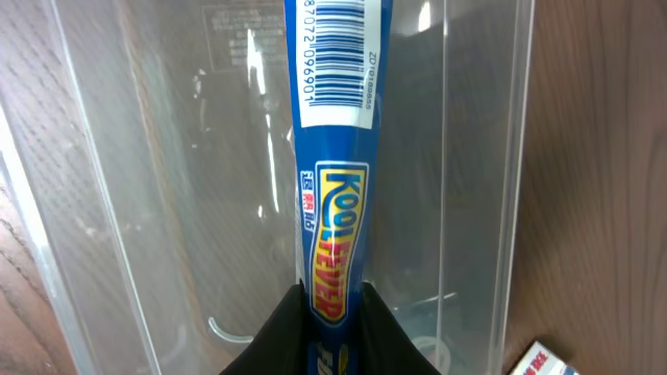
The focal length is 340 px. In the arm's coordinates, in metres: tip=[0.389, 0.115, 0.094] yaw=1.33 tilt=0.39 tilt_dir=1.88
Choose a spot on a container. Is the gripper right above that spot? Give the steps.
Container: at (149, 150)
Spot straight below the gripper: (270, 207)
Error right in the picture ≈ -0.059 m
Error up in the picture ≈ 0.034 m
Picture right, in the arm's axes = (cos(yaw), sin(yaw)) = (cos(1.33), sin(1.33)) = (0.238, 0.971)
Picture up, in the arm's axes = (-sin(yaw), cos(yaw)) = (-0.971, 0.238)
Move = error right * picture right + error up * picture up = -0.059 * (0.238, 0.971) + 0.034 * (-0.971, 0.238) = (-0.047, -0.049) m
Target = tip + move = (0.389, 0.115) + (-0.047, -0.049) = (0.342, 0.066) m
Distance to move = sqrt((-0.047)^2 + (-0.049)^2) = 0.068 m
Lined up (within 0.02 m)? 0.068 >= 0.02, so no
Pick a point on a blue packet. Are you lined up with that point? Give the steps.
Blue packet: at (337, 99)
Spot straight below the gripper: (270, 207)
Error right in the picture ≈ -0.004 m
Error up in the picture ≈ 0.057 m
Picture right, in the arm's axes = (cos(yaw), sin(yaw)) = (cos(1.33), sin(1.33)) = (0.238, 0.971)
Picture up, in the arm's axes = (-sin(yaw), cos(yaw)) = (-0.971, 0.238)
Move = error right * picture right + error up * picture up = -0.004 * (0.238, 0.971) + 0.057 * (-0.971, 0.238) = (-0.056, 0.010) m
Target = tip + move = (0.389, 0.115) + (-0.056, 0.010) = (0.333, 0.125) m
Distance to move = sqrt((-0.056)^2 + 0.010^2) = 0.057 m
Lined up (within 0.02 m)? 0.057 >= 0.02, so no
